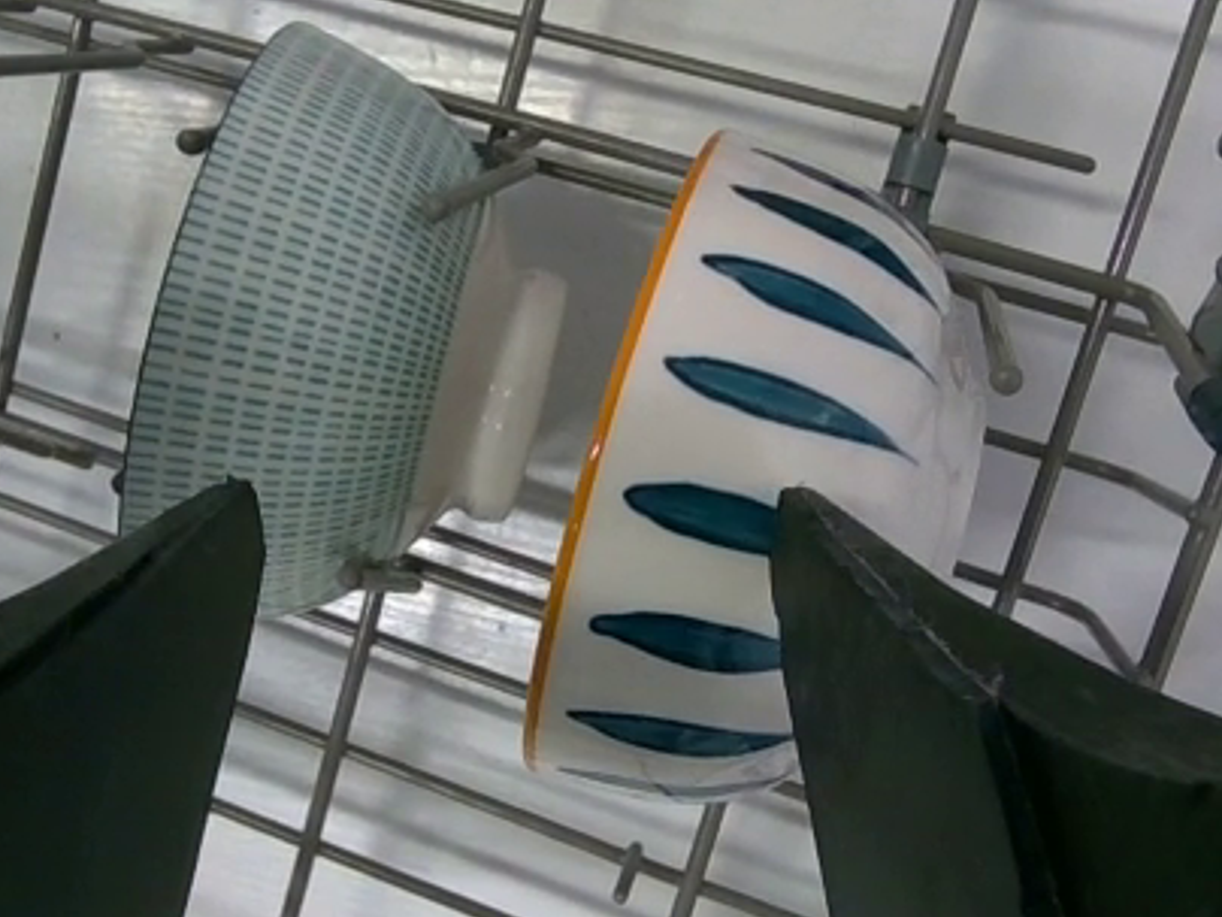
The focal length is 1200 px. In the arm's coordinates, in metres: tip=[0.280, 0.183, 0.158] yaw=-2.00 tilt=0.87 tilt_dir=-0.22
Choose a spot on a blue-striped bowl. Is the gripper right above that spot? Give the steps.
Blue-striped bowl: at (784, 358)
Where the gripper would land: (674, 422)
Offset right in the image ≈ 0.033 m
Offset up in the image ≈ 0.019 m
Image right, in the arm's axes = (cos(yaw), sin(yaw)) = (cos(-2.00), sin(-2.00)) = (-0.416, -0.909)
Image up, in the arm's axes = (-sin(yaw), cos(yaw)) = (0.909, -0.416)
Move = offset right * image right + offset up * image up = 0.033 * (-0.416, -0.909) + 0.019 * (0.909, -0.416) = (0.004, -0.038) m
New position = tip + move = (0.280, 0.183) + (0.004, -0.038) = (0.284, 0.145) m
Distance to move = sqrt(0.004^2 + (-0.038)^2) = 0.038 m
Lined up (within 0.02 m)? 0.038 >= 0.02, so no
